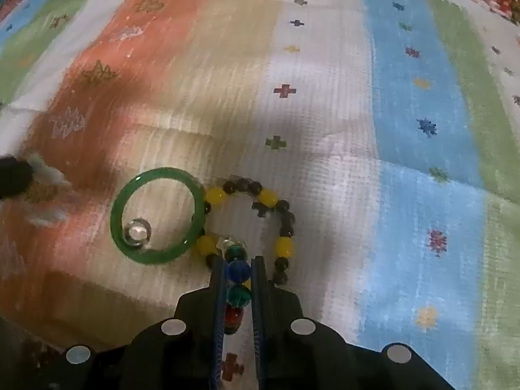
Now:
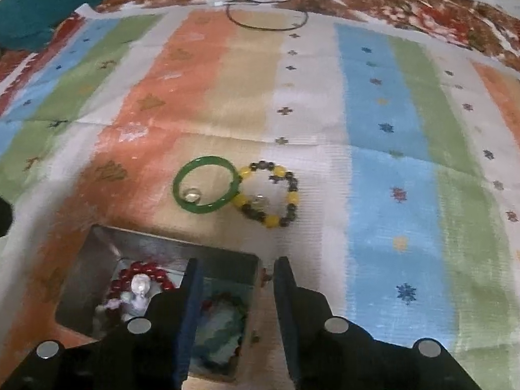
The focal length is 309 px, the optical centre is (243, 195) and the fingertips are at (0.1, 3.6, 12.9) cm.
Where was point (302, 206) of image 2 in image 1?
[297, 261]
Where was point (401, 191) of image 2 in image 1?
[440, 236]
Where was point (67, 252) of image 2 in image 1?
out of view
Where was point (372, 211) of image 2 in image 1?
[398, 270]
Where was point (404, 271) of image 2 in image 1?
[425, 356]
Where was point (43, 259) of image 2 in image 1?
out of view
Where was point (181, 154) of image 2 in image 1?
[127, 161]
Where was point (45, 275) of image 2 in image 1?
out of view
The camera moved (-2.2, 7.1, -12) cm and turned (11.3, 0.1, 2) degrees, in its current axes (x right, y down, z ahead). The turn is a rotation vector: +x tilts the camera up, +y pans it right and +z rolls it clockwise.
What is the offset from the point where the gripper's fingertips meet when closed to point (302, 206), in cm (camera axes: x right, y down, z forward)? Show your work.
Match in image 1: (297, 261)
Lens distortion: small
With the camera's turn undone = (297, 261) rotated by (-11.3, -0.1, -2) degrees = (303, 326)
Disparity in y = 326 - 206 = 120 px
Pixels from centre = 326 - 195 = 131 px
Depth = (focal length * move down - pixels from centre * move ahead) / disparity = (309 * 7.1 - 131 * (-12)) / 120 = (2193.9 - (-1572)) / 120 = 3765.9 / 120 = 31.4 cm
Right of the camera = (x - centre x) * depth / focal length = (302 - 243) * 31.4 / 309 = 6.0 cm
Down from the camera = (y - centre y) * depth / focal length = (206 - 195) * 31.4 / 309 = 1.1 cm
From the fingertips = (right, down, depth) - fingertips = (6.0, 1.1, 31.4) - (0.1, 3.6, 12.9) = (5.9, -2.5, 18.5) cm
Is that point where the fingertips would close? no
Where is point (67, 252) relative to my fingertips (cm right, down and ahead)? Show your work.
Match in image 1: out of view, so can't triangulate
Estimated depth ≈ 27.1 cm
Right of the camera ≈ -17.6 cm
Down from the camera ≈ 5.8 cm
From the fingertips = (right, down, depth) - fingertips = (-17.6, 5.8, 27.1) - (0.1, 3.6, 12.9) = (-17.7, 2.2, 14.2) cm
Is that point where the fingertips would close? no
